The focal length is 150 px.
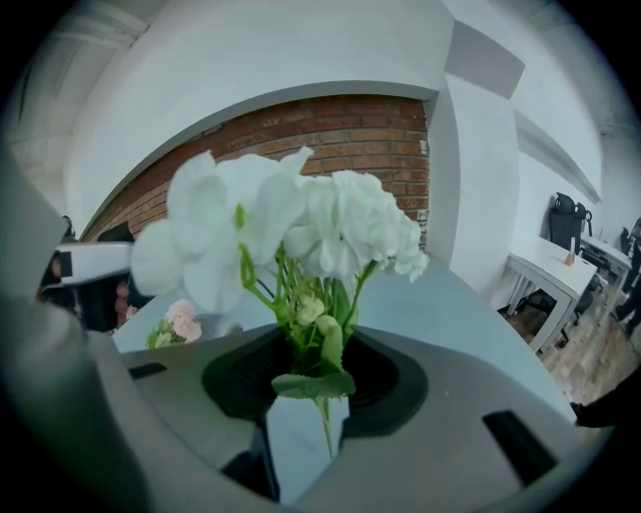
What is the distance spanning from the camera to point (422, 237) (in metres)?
0.653

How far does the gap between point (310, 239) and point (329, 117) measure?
689mm

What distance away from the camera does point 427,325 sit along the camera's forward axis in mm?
269

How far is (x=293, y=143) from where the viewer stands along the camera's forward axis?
1.803ft

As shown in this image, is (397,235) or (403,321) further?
(403,321)

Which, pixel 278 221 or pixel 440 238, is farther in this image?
pixel 440 238

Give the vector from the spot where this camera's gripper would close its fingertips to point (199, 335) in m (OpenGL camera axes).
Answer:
(-0.273, -0.145, -0.168)

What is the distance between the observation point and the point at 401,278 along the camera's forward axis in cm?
44.3

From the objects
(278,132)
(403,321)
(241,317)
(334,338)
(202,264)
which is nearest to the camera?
(202,264)

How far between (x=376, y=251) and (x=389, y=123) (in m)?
0.723

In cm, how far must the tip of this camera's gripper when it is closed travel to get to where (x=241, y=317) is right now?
35.2

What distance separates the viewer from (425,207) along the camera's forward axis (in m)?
0.603

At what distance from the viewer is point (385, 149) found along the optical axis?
532mm

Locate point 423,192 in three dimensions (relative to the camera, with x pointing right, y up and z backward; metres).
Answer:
(0.472, 0.263, -0.579)

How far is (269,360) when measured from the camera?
2.75 inches

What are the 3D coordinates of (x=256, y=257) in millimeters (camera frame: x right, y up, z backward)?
(-29, -3, -67)

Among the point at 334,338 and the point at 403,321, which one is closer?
the point at 334,338

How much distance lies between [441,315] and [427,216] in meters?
0.509

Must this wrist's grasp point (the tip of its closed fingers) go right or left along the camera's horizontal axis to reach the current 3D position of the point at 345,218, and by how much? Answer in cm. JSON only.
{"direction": "right", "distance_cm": 2.0}

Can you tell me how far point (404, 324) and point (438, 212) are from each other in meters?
0.517

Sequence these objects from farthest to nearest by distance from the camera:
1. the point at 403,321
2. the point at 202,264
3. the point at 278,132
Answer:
1. the point at 278,132
2. the point at 403,321
3. the point at 202,264

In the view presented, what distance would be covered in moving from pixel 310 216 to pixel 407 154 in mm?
713

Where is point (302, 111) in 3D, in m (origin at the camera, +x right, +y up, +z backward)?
(-0.065, 0.577, -0.493)

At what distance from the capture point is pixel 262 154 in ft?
1.872

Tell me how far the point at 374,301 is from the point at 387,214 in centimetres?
35.0

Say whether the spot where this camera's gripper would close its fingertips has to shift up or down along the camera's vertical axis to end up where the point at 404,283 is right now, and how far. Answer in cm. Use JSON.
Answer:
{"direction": "down", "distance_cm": 4.4}

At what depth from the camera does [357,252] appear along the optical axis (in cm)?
7.5
